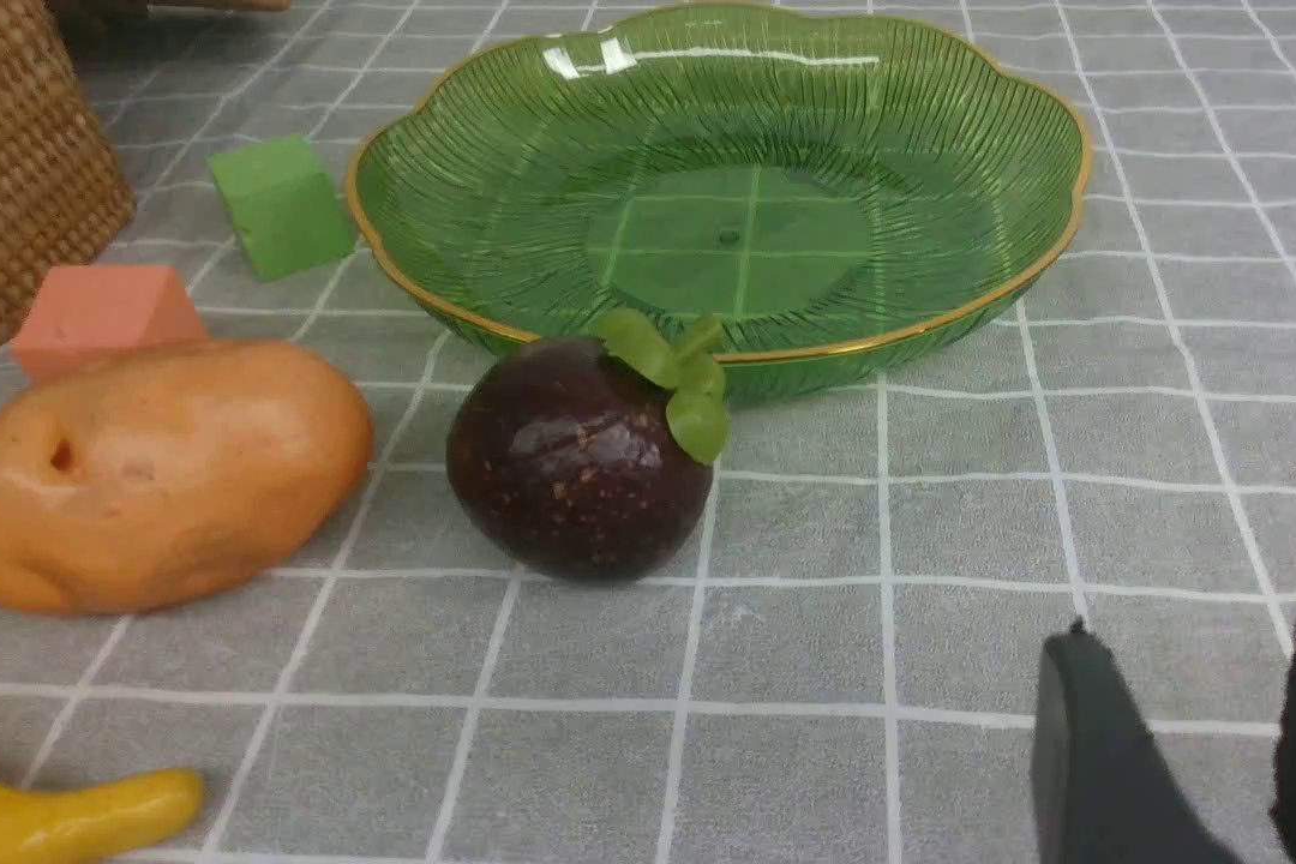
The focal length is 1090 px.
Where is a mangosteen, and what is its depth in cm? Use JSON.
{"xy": [577, 463], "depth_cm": 24.9}
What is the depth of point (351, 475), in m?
0.281
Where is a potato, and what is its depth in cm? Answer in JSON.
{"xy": [163, 474], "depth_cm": 24.9}
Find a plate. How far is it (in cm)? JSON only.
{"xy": [726, 228], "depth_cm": 41.4}
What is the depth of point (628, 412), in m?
0.253
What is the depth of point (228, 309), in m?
0.386
